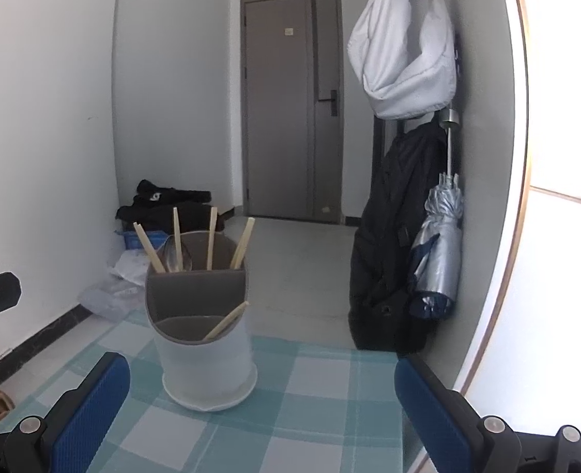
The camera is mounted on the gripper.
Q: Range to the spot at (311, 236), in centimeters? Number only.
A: 232.7
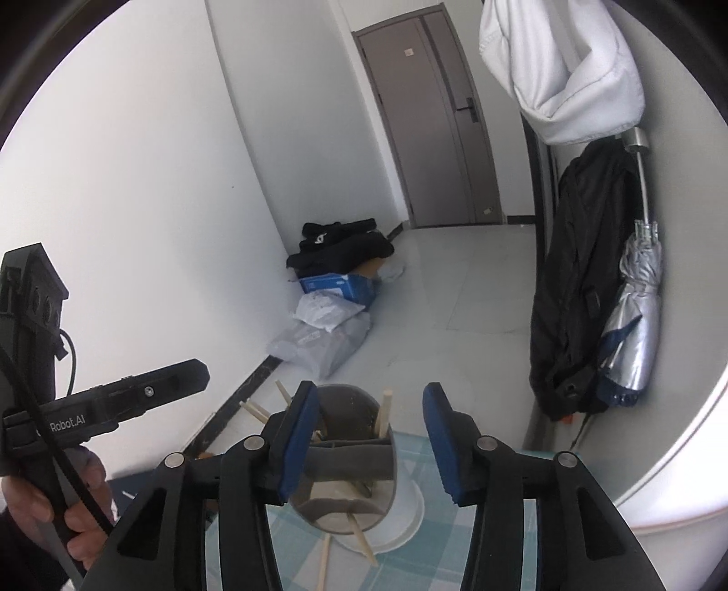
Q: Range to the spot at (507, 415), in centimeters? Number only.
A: 76.3
